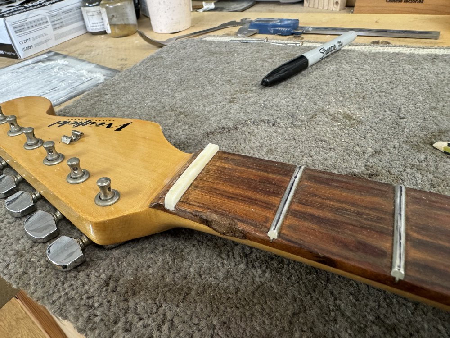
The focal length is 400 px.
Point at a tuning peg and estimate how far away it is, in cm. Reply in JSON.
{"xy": [67, 252], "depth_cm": 15.4}
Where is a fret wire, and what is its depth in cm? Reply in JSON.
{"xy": [398, 234], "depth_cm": 13.5}
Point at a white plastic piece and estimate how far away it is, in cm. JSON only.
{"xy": [189, 176], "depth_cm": 16.4}
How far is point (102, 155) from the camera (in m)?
0.186
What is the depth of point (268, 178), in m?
0.160
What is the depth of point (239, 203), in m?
0.151
